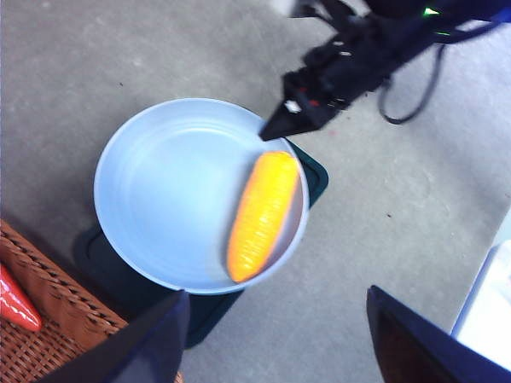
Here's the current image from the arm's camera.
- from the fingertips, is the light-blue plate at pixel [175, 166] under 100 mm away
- no
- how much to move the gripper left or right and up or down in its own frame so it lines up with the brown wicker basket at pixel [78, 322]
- 175 mm to the left, then 142 mm down
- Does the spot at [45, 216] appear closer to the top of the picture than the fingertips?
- yes
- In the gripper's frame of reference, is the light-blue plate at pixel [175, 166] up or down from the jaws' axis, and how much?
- 41 mm down
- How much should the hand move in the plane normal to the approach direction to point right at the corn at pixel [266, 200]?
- 15 mm to the left, then 66 mm down
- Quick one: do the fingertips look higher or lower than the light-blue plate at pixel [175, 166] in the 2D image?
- lower
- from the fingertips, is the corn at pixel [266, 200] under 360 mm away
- yes
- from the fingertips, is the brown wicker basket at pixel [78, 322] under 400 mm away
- yes
